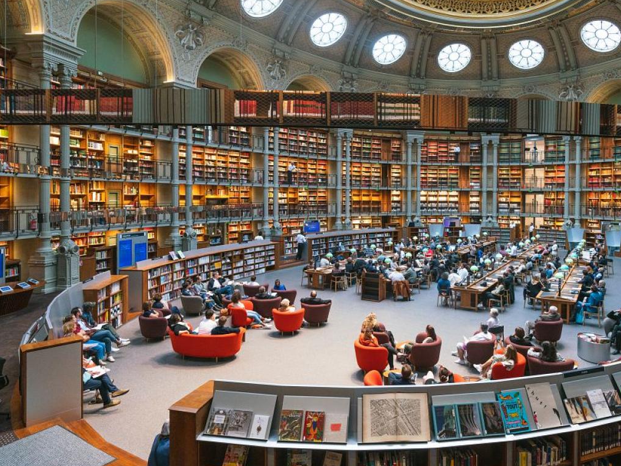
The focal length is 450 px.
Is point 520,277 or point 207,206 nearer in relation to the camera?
point 520,277

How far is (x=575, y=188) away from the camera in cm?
2558

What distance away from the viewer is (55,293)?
14.4 m

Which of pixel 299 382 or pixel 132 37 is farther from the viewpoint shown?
pixel 132 37

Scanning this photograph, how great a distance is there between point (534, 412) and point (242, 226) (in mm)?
19572

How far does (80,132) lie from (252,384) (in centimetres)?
1479

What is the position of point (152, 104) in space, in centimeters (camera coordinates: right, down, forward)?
(-297, -245, 876)

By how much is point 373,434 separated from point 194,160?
18.2 meters

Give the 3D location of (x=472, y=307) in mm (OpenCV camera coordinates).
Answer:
(4323, 1972, 11940)

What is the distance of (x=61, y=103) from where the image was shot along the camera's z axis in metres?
9.51

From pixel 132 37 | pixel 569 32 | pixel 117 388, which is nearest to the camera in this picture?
pixel 117 388

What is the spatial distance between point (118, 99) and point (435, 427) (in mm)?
8189

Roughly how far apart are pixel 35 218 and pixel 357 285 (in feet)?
32.4

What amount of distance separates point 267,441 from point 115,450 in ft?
7.91

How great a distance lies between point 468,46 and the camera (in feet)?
87.5

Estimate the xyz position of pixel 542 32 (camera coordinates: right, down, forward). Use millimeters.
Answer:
(13158, -11322, 24461)

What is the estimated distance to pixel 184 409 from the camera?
420 cm

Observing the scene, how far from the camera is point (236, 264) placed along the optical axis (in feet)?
54.8

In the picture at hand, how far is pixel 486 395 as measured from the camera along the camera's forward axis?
415 centimetres

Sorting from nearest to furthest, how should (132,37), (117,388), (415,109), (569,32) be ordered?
(117,388) < (415,109) < (132,37) < (569,32)

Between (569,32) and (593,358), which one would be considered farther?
(569,32)

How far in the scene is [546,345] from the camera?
653cm

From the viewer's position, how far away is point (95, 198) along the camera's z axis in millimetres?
17103
